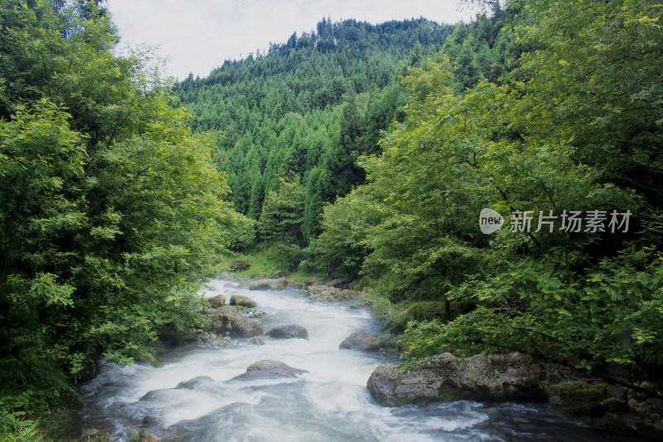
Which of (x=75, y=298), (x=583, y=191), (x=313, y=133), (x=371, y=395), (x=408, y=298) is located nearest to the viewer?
(x=583, y=191)

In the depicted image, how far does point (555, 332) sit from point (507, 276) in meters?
1.26

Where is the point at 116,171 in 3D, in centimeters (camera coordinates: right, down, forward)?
(-520, -120, 887)

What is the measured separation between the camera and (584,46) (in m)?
7.67

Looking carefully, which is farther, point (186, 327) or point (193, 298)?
point (186, 327)

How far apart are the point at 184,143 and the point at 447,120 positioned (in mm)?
7652

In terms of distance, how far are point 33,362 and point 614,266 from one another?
36.6 feet

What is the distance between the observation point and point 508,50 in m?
32.6

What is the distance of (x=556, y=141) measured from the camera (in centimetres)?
711

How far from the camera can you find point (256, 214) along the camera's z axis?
56.8 meters

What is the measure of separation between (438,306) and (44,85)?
14.4 m

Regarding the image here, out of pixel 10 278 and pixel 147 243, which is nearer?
pixel 10 278

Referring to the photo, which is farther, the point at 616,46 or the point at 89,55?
the point at 89,55

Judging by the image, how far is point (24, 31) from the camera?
9227 millimetres

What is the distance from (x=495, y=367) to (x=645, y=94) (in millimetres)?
6592

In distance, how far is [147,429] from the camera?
7996 millimetres

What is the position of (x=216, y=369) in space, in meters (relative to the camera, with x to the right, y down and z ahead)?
(-3.87, 5.00, 12.34)

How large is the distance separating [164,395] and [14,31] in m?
10.0

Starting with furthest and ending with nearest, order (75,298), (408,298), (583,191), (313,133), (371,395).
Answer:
(313,133) > (408,298) > (371,395) > (75,298) > (583,191)

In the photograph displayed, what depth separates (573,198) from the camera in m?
5.95

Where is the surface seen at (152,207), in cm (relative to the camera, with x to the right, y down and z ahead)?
(-458, -34, 935)

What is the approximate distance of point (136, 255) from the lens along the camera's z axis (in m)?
8.08

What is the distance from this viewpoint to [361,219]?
1142 inches
